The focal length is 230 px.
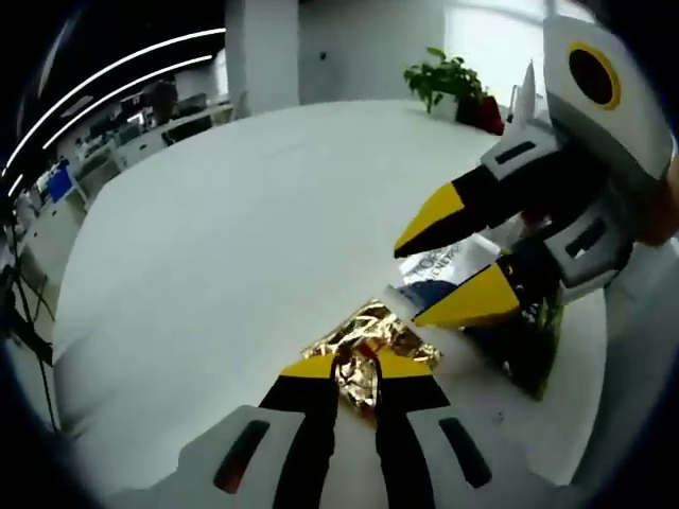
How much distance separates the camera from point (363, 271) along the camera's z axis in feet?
0.575

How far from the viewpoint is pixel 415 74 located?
731 mm

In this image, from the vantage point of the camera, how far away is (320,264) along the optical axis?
0.593ft

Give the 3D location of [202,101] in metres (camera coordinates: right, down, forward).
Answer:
(-2.038, -2.174, 2.182)

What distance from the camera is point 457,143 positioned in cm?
48.9

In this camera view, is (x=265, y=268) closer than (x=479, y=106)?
Yes

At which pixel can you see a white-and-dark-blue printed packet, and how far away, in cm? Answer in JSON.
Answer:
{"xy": [440, 276], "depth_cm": 16.8}

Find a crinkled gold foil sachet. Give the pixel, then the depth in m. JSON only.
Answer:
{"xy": [366, 345], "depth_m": 0.131}

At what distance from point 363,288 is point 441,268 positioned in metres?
0.068

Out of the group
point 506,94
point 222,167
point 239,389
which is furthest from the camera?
point 506,94

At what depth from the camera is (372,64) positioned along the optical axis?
202.7cm

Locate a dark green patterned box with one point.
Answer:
[536,339]

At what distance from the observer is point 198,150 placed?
1.520 feet

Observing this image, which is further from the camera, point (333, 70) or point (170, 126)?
point (333, 70)

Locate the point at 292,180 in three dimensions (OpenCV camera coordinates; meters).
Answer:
(-0.070, -0.098, 0.288)

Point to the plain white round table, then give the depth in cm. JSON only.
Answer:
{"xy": [233, 233], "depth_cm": 20.9}

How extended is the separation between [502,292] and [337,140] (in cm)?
44.3

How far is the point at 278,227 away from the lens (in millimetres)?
214

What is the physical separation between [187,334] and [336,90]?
3.380m

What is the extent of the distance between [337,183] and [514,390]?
285 millimetres

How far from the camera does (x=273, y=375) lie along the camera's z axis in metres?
0.115
